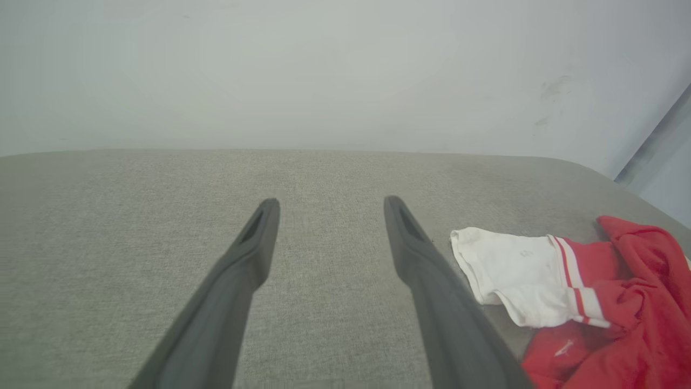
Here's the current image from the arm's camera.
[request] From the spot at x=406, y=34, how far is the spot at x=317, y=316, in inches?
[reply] 21.0 inches.
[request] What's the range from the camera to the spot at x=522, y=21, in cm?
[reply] 55.2 centimeters.
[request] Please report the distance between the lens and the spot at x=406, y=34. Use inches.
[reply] 20.5 inches.
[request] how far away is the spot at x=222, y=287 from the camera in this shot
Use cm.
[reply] 6.6 centimeters.
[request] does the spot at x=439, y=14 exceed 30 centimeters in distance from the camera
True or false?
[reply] True.
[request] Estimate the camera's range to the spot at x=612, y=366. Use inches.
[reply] 6.0 inches.
